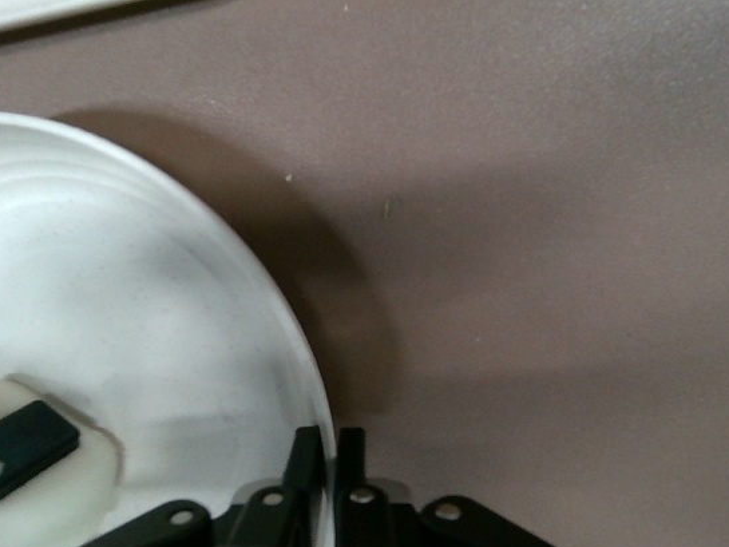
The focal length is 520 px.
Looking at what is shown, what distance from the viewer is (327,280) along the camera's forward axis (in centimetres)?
15.4

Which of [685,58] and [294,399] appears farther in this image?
[294,399]

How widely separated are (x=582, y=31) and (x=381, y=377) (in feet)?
0.353

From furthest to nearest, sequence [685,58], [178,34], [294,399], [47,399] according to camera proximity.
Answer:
[47,399] > [294,399] > [178,34] > [685,58]

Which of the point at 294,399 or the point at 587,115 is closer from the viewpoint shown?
the point at 587,115

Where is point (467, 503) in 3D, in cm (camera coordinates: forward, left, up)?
(11.1, -2.2, -4.9)

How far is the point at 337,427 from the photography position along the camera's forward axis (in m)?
0.168

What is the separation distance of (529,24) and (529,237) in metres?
0.052

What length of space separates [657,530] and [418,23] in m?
0.159

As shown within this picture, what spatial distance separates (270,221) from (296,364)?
4.4 centimetres

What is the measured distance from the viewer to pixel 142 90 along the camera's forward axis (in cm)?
15.0

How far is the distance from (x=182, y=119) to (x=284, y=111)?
0.032 m

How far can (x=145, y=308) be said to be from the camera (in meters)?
0.169

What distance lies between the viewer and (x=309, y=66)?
0.452 ft

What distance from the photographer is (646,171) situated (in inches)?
4.98

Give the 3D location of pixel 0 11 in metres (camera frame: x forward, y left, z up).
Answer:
(0.147, 0.105, 0.076)

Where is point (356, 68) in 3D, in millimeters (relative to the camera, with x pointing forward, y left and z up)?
(135, 2, 54)

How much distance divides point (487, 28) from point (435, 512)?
113 millimetres

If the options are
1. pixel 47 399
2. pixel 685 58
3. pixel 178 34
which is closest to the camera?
pixel 685 58

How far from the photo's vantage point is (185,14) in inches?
5.55

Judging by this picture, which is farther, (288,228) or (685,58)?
(288,228)

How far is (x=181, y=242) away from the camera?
15.9 cm

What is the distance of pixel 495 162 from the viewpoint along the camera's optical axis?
0.134 metres
